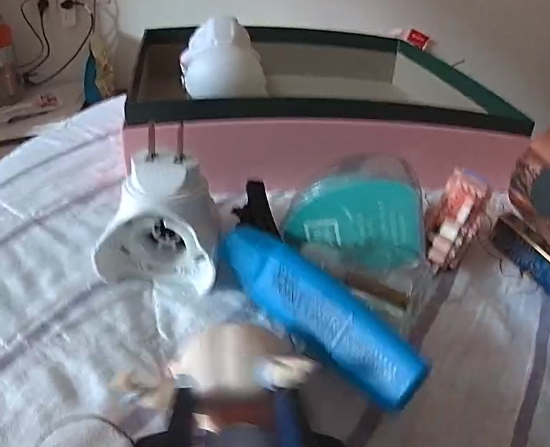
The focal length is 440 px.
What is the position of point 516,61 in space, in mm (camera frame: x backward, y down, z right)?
(-1479, -683, 973)

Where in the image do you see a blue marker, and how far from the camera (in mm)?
(320, 313), 145 mm

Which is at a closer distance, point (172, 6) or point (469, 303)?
point (469, 303)

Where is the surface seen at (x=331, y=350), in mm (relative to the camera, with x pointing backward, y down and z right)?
(-140, 42, 19)

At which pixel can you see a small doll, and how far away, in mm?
[235,384], 113 mm

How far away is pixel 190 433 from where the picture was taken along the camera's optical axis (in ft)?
0.287

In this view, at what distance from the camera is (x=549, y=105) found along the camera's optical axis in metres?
1.609

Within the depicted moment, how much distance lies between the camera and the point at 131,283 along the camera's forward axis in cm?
18.2

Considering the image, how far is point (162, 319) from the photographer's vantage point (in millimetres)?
167

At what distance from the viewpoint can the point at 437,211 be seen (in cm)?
20.0

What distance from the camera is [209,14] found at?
1.237 metres

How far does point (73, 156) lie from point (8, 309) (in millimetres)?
143

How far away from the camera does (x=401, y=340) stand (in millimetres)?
131

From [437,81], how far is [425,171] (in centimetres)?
16.7

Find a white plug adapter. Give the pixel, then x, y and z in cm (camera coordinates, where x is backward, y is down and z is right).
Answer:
(158, 228), at (-18.1, 0.2, -5.0)

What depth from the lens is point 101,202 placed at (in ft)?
0.761

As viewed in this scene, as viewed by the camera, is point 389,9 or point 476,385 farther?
point 389,9

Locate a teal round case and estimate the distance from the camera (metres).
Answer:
(355, 221), 0.193 metres

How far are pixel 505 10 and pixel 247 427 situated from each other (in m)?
1.778

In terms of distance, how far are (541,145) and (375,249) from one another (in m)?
0.090

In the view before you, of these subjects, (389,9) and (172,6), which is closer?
(172,6)
